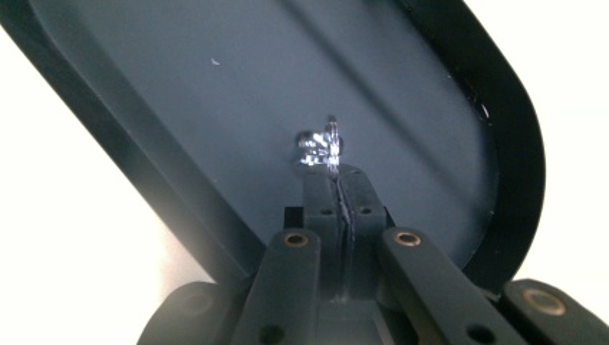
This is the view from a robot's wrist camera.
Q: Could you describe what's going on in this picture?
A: A dark gripper reaches in from the bottom of the view, with its jaws close together over a dark tray with raised edges. Something small, shiny and silvery is at the tips of the jaws. The surface around the tray looks bright white.
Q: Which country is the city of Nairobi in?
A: Nairobi is in Kenya.
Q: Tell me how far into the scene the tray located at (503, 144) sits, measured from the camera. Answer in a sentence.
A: The distance between the camera and the tray located at (503, 144) comes out to 158 millimeters.
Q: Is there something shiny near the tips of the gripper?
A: Yes, something shiny and silvery.
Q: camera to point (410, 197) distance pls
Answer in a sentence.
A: From the lens, point (410, 197) is about 162 millimeters away.
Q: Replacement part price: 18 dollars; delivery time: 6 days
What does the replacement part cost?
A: The replacement part costs 18 dollars.
